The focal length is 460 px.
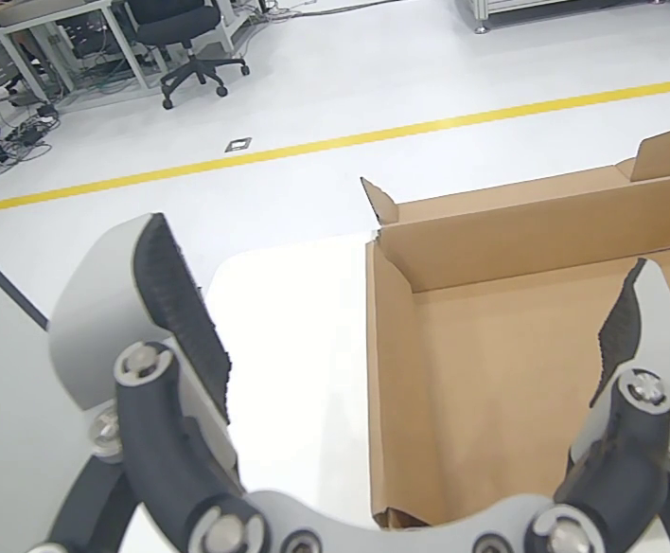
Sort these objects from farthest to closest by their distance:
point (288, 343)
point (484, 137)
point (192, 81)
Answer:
point (192, 81), point (484, 137), point (288, 343)

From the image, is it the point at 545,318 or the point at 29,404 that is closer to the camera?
the point at 545,318

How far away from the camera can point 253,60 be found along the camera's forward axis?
3.403m

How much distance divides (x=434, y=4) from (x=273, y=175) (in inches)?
92.82

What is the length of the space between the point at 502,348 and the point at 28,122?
391.0 centimetres

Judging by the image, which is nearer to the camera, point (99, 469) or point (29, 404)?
point (99, 469)

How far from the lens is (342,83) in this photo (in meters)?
2.682

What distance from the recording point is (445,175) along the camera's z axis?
5.853ft

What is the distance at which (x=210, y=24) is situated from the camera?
115.97 inches

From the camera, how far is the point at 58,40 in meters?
3.694

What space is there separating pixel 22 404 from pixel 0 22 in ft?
12.658

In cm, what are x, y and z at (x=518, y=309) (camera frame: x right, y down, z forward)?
(15.1, 2.8, 36.3)

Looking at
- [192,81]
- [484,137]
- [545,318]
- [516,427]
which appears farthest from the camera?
[192,81]

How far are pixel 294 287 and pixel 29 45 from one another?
4.257m

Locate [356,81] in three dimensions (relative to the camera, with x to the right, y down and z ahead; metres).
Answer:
(0.123, -1.171, 2.654)

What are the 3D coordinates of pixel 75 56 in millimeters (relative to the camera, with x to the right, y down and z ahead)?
(-2228, -1878, 3944)

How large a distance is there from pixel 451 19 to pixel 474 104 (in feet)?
4.452

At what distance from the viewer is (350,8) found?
3.801 metres

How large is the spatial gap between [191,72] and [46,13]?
1068mm

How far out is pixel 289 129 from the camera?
240.8cm

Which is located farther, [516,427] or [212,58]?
[212,58]

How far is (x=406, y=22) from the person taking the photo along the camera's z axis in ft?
10.474

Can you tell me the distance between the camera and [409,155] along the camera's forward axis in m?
1.942
